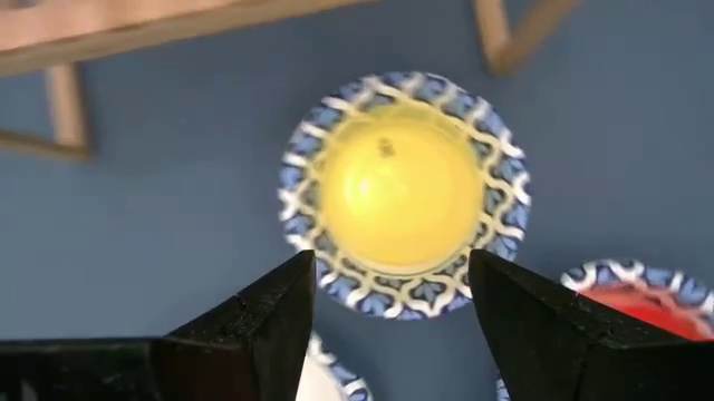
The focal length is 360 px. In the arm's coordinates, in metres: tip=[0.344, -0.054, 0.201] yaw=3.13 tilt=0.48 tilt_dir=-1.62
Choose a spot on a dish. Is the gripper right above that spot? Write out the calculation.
Dish: at (298, 177)
Where the gripper would land: (369, 258)
Offset right in the picture ≈ -0.055 m
Offset up in the picture ≈ 0.062 m
Picture right, in the arm's axes = (cos(yaw), sin(yaw)) = (cos(3.13), sin(3.13)) = (-1.000, 0.012)
Picture up, in the arm's axes = (-sin(yaw), cos(yaw)) = (-0.012, -1.000)
Move = offset right × picture right + offset up × picture up = -0.055 × (-1.000, 0.012) + 0.062 × (-0.012, -1.000) = (0.054, -0.063) m
Target = tip + move = (0.344, -0.054) + (0.054, -0.063) = (0.398, -0.117) m
Length of the move = √(0.054² + (-0.063)²) = 0.083 m
Lined up (within 0.02 m)? 0.083 ≥ 0.02, so no
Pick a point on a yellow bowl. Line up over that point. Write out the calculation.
Yellow bowl: at (398, 186)
Where the gripper would land: (369, 258)
Offset right in the picture ≈ 0.026 m
Offset up in the picture ≈ 0.062 m
Picture right, in the arm's axes = (cos(yaw), sin(yaw)) = (cos(3.13), sin(3.13)) = (-1.000, 0.012)
Picture up, in the arm's axes = (-sin(yaw), cos(yaw)) = (-0.012, -1.000)
Move = offset right × picture right + offset up × picture up = 0.026 × (-1.000, 0.012) + 0.062 × (-0.012, -1.000) = (-0.027, -0.062) m
Target = tip + move = (0.344, -0.054) + (-0.027, -0.062) = (0.317, -0.116) m
Length of the move = √((-0.027)² + (-0.062)²) = 0.068 m
Lined up to begin with (within 0.02 m)? 0.068 ≥ 0.02, so no
